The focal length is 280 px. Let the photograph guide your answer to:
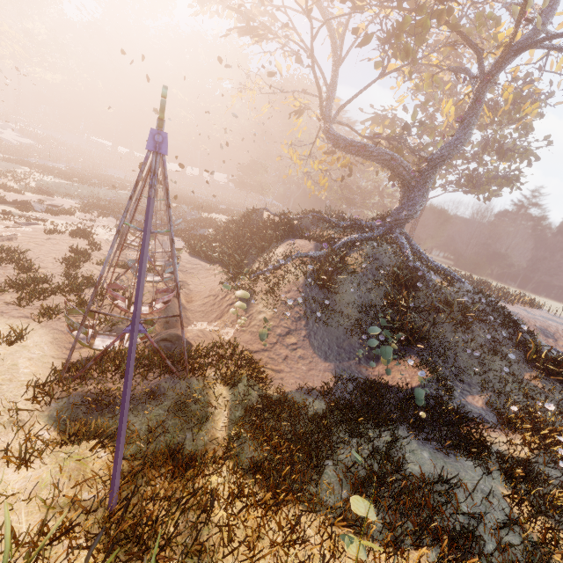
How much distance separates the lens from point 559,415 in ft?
33.9

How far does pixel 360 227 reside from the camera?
19.9 m

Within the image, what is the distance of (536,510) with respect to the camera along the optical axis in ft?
21.3

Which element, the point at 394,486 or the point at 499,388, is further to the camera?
the point at 499,388

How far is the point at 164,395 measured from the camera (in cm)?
756

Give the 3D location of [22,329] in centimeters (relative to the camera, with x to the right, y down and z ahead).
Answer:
(-744, 138, 809)

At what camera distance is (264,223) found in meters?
20.0

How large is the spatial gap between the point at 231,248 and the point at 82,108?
245ft

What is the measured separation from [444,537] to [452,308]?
1007 centimetres

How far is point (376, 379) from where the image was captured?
11398 millimetres

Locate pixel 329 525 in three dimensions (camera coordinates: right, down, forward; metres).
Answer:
(0.92, 4.70, 5.41)

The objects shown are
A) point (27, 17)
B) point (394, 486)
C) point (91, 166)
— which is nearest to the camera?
point (394, 486)

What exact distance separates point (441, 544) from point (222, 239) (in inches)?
732

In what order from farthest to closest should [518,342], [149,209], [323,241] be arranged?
[323,241] → [518,342] → [149,209]

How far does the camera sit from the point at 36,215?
1942 cm

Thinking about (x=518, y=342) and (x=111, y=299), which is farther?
(x=518, y=342)

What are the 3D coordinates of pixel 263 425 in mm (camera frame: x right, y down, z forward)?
(-512, 4086, 7996)

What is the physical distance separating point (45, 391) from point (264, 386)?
5509 millimetres

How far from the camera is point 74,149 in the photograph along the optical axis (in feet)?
179

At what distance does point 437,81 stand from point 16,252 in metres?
28.1

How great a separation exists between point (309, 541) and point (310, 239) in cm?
1465

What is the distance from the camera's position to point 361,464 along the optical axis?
7.14m

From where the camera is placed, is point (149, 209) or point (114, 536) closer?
point (114, 536)
